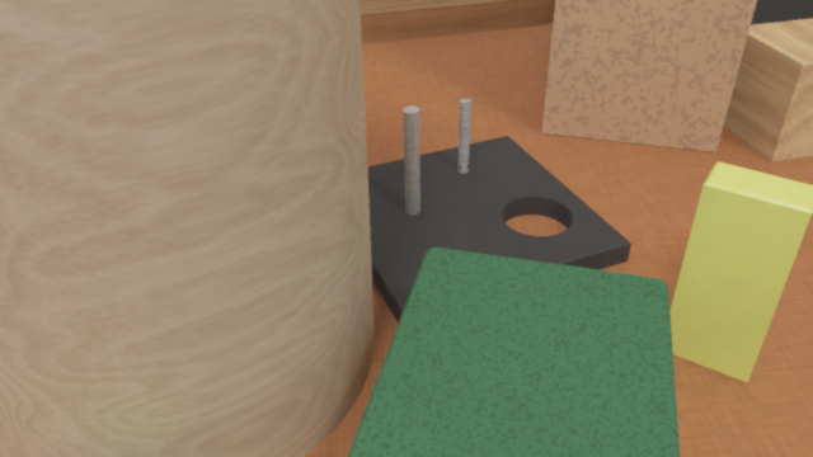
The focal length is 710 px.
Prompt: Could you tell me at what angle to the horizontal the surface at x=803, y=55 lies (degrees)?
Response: About 1 deg

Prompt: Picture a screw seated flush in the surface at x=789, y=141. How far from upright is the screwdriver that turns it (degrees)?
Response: About 90 deg

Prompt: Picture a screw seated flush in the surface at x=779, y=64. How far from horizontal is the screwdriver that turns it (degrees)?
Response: About 0 deg

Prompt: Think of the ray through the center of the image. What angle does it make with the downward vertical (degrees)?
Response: About 55 deg

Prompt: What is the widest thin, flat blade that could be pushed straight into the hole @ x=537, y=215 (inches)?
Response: About 1.1 inches

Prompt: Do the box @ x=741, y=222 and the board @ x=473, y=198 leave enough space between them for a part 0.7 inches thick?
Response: Yes

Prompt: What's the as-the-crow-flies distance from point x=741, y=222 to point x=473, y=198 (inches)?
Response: About 4.8 inches

